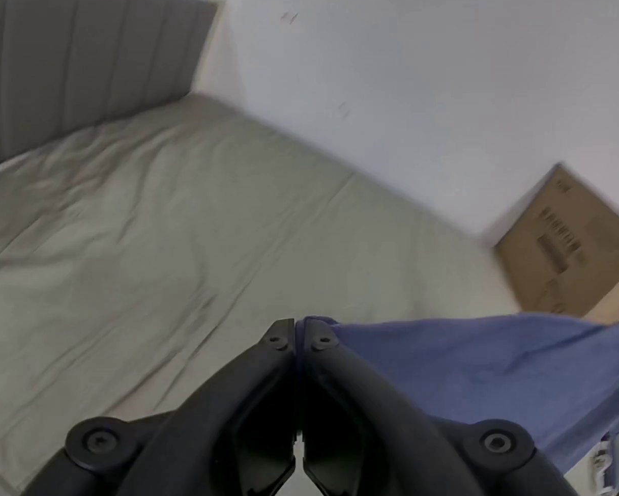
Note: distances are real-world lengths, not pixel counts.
Please determine how far apart the spot at (85, 151) and the spot at (489, 59) are.
Answer:
The distance is about 1255 mm.
The spot at (192, 120): more than 420 mm from the lens or not?
Answer:
Yes.
Of the spot at (79, 255) and the spot at (489, 59), which is a longer way from the camera?
Answer:
It's the spot at (489, 59).
distance from camera to the spot at (85, 151)?
Answer:
Around 475 mm.
Which one is closer to the lens, the spot at (494, 39) or the spot at (80, 170), in this image?
Answer:
Looks like the spot at (80, 170).
Is the spot at (147, 275) less than 800 mm from the camera?
Answer:
Yes.
What distance separates the spot at (192, 120) from the spot at (80, 170)?
Answer:
Looks like 430 mm.
